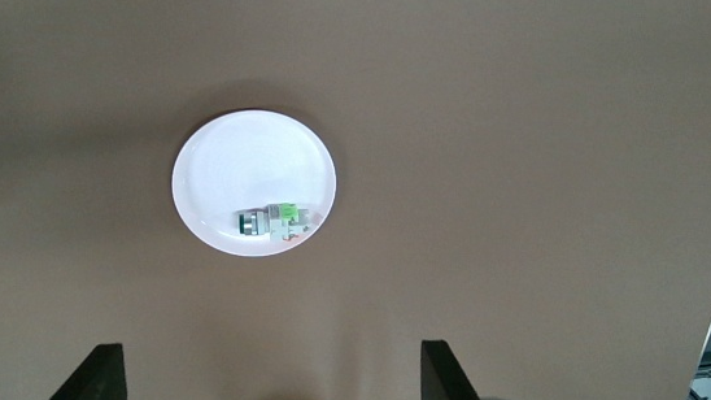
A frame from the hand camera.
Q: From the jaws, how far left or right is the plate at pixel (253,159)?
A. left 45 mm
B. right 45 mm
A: A
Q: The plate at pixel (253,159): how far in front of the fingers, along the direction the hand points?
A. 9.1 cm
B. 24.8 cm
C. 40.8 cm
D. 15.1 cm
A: C
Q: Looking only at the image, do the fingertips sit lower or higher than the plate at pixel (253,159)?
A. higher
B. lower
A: B
